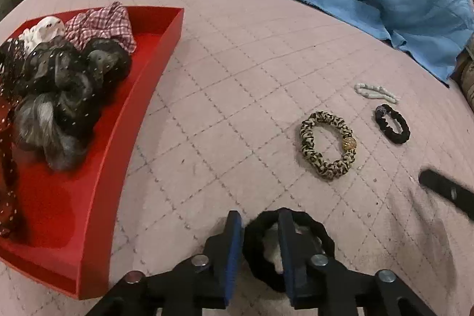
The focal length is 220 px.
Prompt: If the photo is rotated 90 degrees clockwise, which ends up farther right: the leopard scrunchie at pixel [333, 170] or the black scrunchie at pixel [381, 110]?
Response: the black scrunchie

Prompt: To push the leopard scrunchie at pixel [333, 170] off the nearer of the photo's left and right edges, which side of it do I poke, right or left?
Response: left

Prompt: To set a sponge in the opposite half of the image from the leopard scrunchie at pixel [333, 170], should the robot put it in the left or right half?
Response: left

